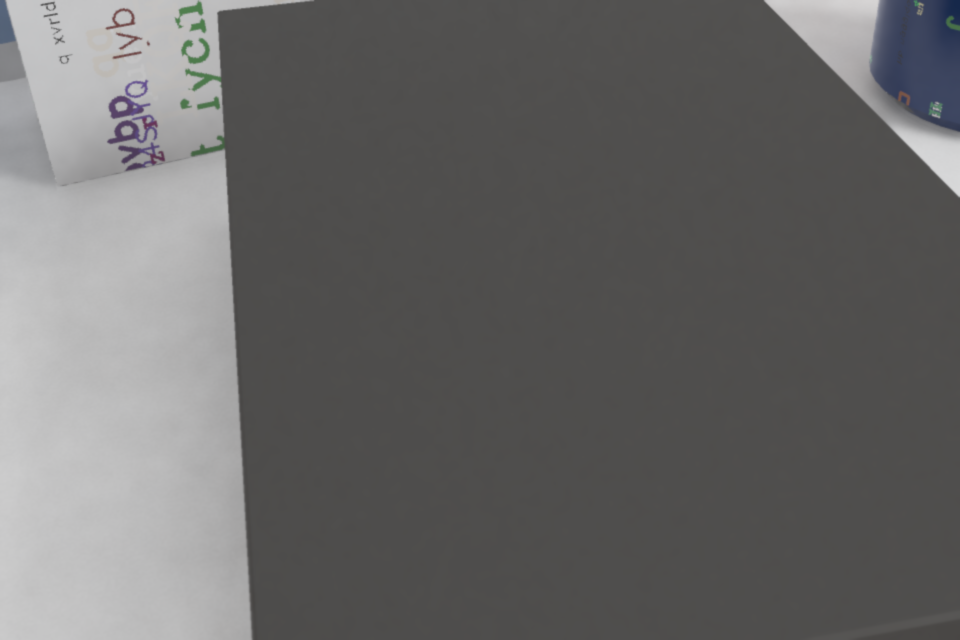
Could you estimate how far the spot at pixel <164, 38> is from the camera?
Answer: 0.398 m
Does the spot at pixel <422, 408> fall at a range of less than 0.1 m from the camera?
Answer: no
I'd like to know which is nearer the camera: the spot at pixel <398, 322> or the spot at pixel <750, 562>.
Answer: the spot at pixel <750, 562>
Distance of the spot at pixel <631, 619> relative to the spot at pixel <422, 408>?
Answer: 0.055 m
Checking: how far is the spot at pixel <398, 322> from the spot at pixel <262, 473>?
Answer: 0.044 m
